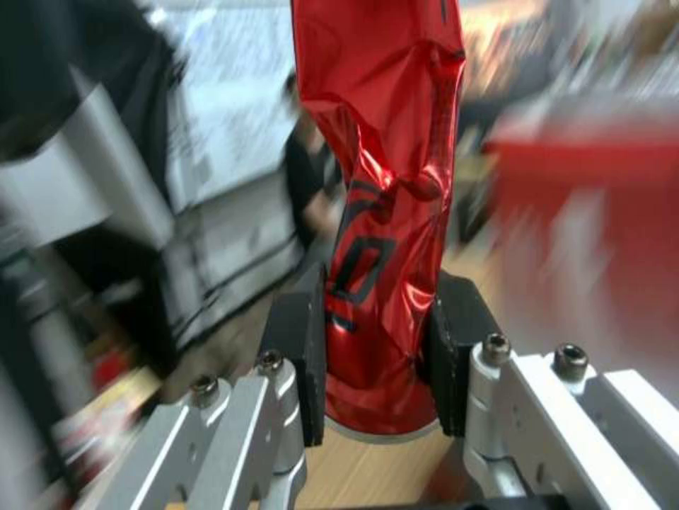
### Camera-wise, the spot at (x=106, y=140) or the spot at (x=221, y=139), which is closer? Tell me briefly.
The spot at (x=106, y=140) is nearer.

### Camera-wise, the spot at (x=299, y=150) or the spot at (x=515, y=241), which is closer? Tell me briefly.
The spot at (x=515, y=241) is nearer.

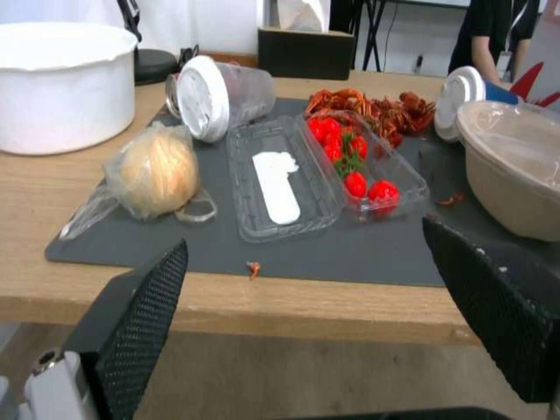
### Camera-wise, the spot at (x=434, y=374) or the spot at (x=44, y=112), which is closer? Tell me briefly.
The spot at (x=44, y=112) is nearer.

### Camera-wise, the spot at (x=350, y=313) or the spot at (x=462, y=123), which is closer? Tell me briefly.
The spot at (x=350, y=313) is nearer.

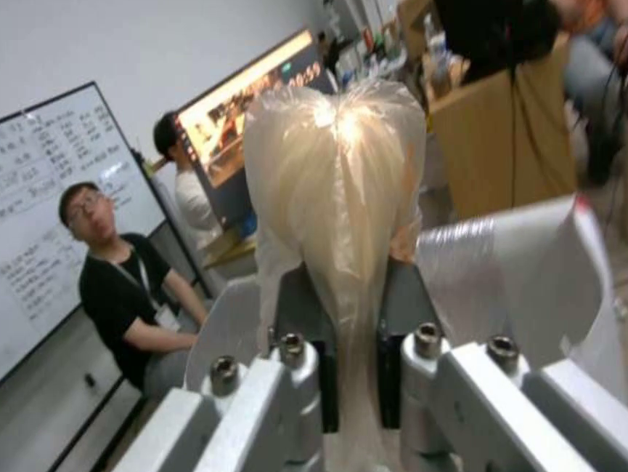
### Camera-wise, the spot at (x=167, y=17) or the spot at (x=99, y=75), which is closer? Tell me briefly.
The spot at (x=99, y=75) is nearer.

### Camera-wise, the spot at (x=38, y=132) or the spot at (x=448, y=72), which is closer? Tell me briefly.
The spot at (x=448, y=72) is nearer.

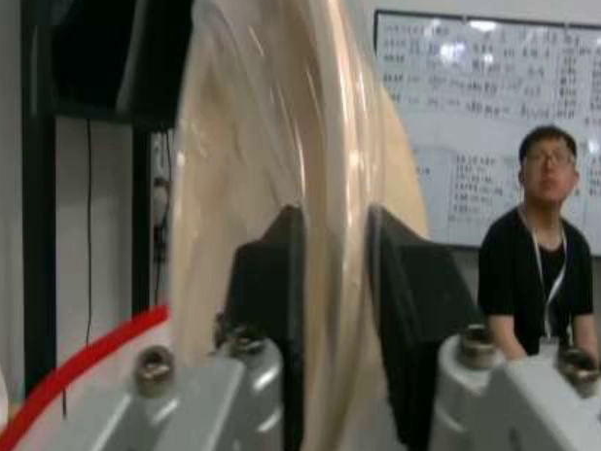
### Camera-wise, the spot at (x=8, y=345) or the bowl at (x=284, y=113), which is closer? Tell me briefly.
The bowl at (x=284, y=113) is nearer.

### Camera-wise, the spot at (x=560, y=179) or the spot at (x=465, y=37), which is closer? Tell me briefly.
The spot at (x=560, y=179) is nearer.

